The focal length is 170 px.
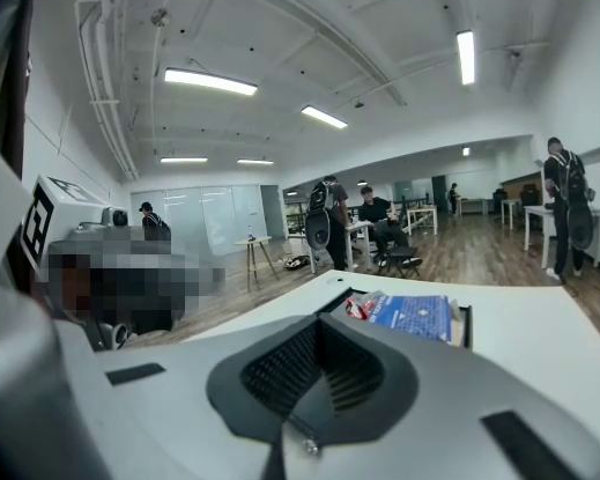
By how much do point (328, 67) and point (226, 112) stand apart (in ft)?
8.436

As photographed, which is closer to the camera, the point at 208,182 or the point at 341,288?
the point at 341,288

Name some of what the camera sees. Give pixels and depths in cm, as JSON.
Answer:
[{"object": "red packet", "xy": [364, 307], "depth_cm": 29.5}, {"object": "blue packet", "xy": [412, 314], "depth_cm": 21.8}]

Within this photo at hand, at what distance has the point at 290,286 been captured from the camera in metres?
2.580

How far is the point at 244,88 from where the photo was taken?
1.832 metres

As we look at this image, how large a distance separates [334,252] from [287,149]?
547.9 centimetres

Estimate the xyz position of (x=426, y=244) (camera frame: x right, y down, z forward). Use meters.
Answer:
(2.631, 0.130, 3.122)

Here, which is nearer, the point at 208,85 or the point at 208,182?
the point at 208,85

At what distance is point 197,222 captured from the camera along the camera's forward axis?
204.58 inches

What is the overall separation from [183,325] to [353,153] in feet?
16.679

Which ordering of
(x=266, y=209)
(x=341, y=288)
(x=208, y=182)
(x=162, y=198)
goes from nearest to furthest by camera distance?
(x=341, y=288) < (x=162, y=198) < (x=208, y=182) < (x=266, y=209)

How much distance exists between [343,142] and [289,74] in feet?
8.181

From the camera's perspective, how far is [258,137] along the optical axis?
5.045m

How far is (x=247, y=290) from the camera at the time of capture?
260.7 centimetres

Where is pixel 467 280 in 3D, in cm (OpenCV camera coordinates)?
(193.8, 51.5, 149.6)

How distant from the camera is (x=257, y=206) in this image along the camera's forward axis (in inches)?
253.16

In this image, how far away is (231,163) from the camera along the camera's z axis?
225.64 inches

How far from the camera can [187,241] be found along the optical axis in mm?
5015
